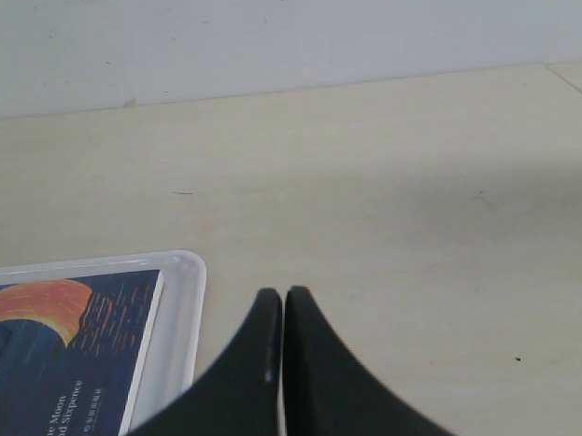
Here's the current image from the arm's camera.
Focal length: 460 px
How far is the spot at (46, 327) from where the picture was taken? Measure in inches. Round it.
Approximately 13 inches.
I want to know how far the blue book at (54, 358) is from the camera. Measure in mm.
Approximately 309 millimetres.
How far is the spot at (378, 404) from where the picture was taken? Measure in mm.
Approximately 71 millimetres.
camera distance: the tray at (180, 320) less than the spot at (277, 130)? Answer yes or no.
Yes.
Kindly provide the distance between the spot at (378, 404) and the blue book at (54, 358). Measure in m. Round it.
Approximately 0.30 metres.
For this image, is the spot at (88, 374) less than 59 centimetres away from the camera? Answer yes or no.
Yes.
